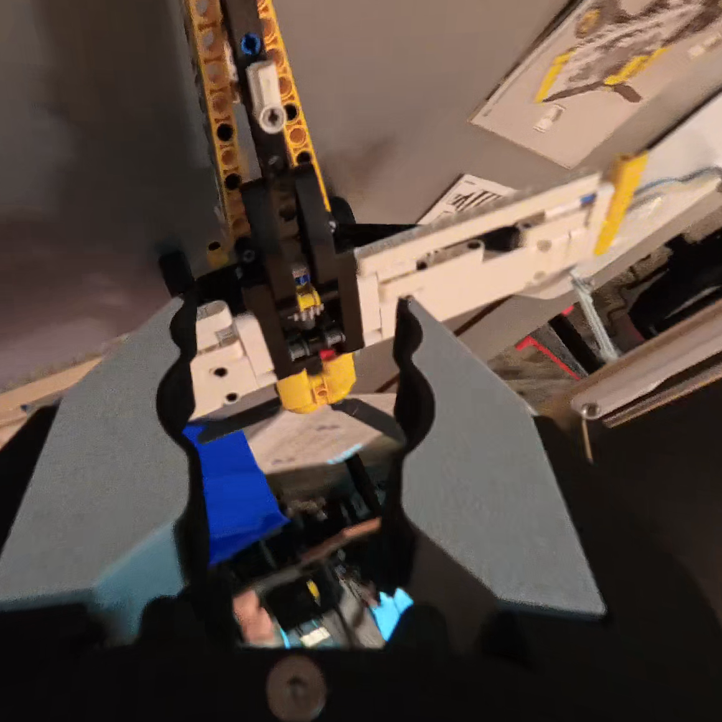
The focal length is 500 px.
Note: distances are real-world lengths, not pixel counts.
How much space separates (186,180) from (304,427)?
1.390 feet

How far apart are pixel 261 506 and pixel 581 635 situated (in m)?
0.398

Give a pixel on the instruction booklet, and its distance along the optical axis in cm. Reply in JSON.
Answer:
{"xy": [670, 4], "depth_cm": 25.2}

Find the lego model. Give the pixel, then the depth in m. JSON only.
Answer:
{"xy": [282, 314], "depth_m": 0.175}

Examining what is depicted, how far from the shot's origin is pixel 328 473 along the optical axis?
432.8 cm

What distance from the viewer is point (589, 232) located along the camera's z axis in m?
0.227

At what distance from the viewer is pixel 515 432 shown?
91 millimetres

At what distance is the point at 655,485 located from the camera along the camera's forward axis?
0.409 meters

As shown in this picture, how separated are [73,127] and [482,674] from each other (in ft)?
0.678

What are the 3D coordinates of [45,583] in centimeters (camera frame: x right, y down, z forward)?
(-4.0, 2.8, 5.9)

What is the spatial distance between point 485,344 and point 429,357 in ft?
1.793

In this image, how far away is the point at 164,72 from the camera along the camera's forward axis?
0.172 metres

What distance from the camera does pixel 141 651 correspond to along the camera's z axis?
0.169ft

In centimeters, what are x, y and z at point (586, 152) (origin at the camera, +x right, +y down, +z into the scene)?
(14.6, -14.0, 35.2)

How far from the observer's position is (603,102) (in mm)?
310

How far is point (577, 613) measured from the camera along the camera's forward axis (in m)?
0.066
